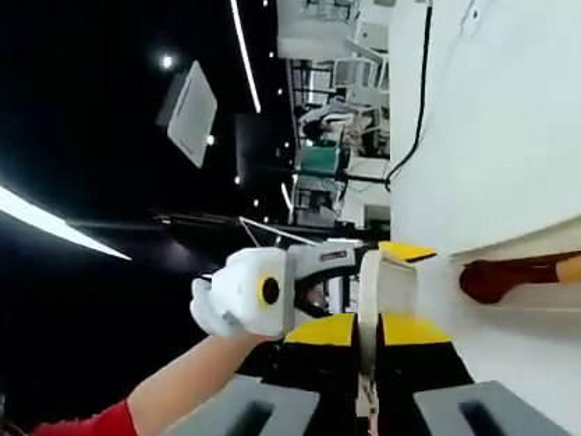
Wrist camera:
Prompt: Please tell me the depth of point column 372, row 195 as seen from the camera.
Response: Around 206.2 centimetres

Prompt: Give me the direct distance from point column 474, row 167 to point column 432, row 204.
Response: Around 13.2 centimetres

Prompt: How far is point column 396, row 112 from me, looking through this camera?
Response: Around 67.4 centimetres

Prompt: In this picture, how far from the camera is point column 432, row 204?
Response: Around 38.7 centimetres

Prompt: Depth reading at point column 357, row 199?
Response: Around 210.8 centimetres

Prompt: Which is at a greater distance from the camera, point column 330, row 247 or point column 328, row 348?
Response: Point column 330, row 247

Prompt: camera to point column 474, row 167 distance pls
Response: Around 26.0 centimetres

